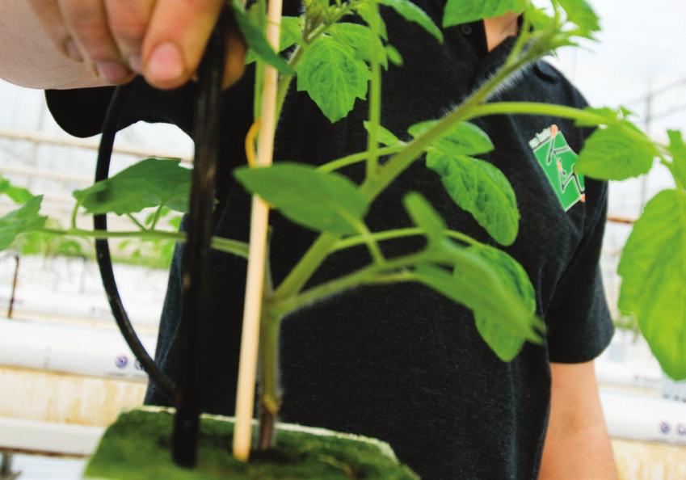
<question>The green leaf seen at x=308, y=195 is how far from the shirt sleeve seen at x=582, y=297, in cm? Roughly is fine. Return JSON.</question>
<answer>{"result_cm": 57}</answer>
<question>how far behind the plant stem seen at x=390, y=176, depth-wise, is the shirt sleeve seen at x=582, y=297, in cm? Roughly is fine. Return JSON.</question>
<answer>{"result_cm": 48}</answer>
<question>distance camera the green leaf seen at x=308, y=195
Measure in cm. Roughly is fine. Return JSON.</question>
<answer>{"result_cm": 28}</answer>
